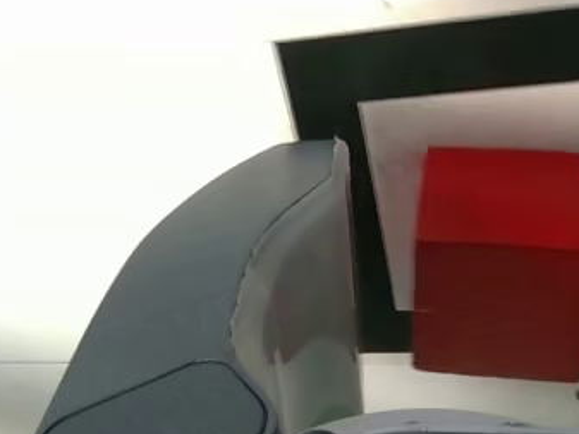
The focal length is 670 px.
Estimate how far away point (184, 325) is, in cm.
8.0
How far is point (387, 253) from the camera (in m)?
0.193
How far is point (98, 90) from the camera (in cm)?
17.7
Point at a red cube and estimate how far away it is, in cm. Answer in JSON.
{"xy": [511, 242], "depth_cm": 13.8}
